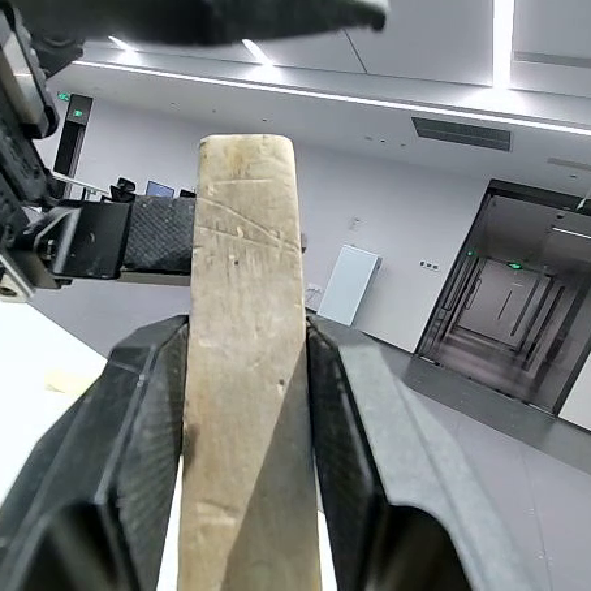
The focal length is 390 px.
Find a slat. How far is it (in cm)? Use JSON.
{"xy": [244, 212], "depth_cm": 10.6}
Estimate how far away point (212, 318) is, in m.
0.096
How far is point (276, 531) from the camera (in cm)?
8.1
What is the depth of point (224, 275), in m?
0.100
